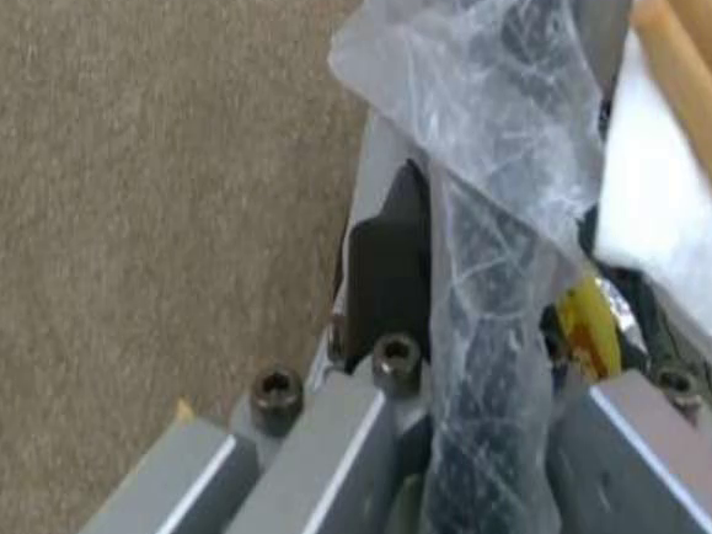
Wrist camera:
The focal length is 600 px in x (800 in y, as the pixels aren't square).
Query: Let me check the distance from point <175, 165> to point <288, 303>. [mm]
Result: 90mm
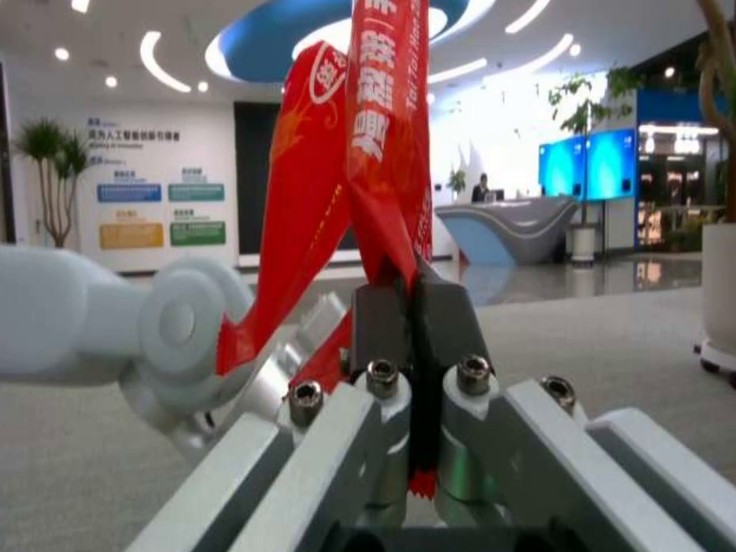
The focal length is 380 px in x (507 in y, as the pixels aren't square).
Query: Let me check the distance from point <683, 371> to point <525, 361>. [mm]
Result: 658mm
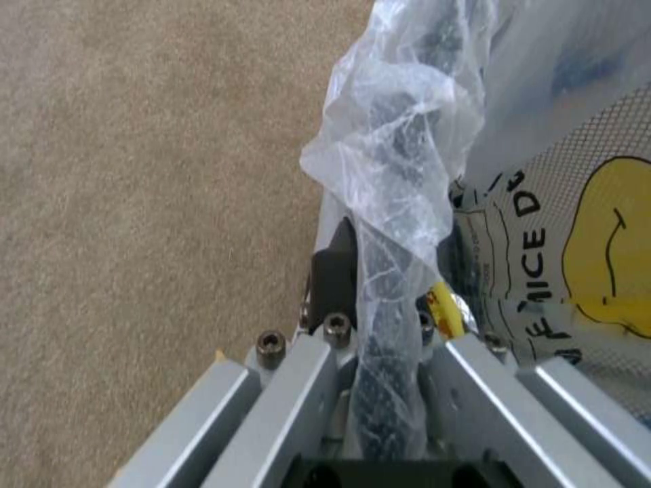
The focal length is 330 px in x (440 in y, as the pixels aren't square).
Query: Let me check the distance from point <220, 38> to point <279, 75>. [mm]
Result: 96mm
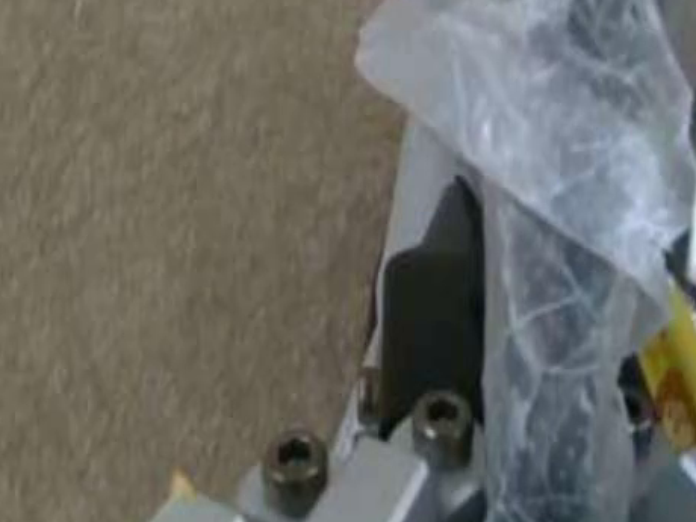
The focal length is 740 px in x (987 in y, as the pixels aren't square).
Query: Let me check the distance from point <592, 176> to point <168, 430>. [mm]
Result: 241mm
